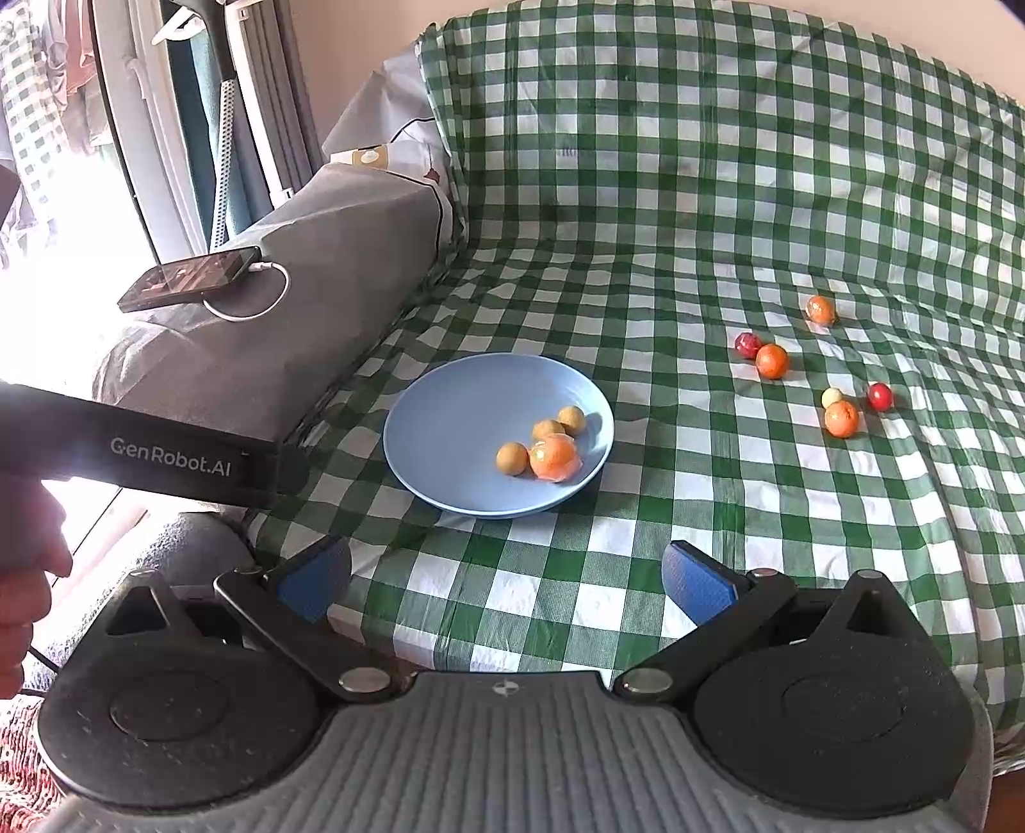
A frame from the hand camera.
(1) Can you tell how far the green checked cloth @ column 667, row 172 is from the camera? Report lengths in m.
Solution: Around 0.601 m.
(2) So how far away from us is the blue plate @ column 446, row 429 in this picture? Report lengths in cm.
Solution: Roughly 42.8 cm from the viewpoint.
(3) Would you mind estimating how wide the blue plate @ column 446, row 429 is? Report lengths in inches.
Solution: 7.6 in or so.
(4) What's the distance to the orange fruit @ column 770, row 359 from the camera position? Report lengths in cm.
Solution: Its depth is about 44.2 cm.
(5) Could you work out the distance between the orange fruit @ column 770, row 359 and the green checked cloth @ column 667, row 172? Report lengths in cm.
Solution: My estimate is 34.5 cm.
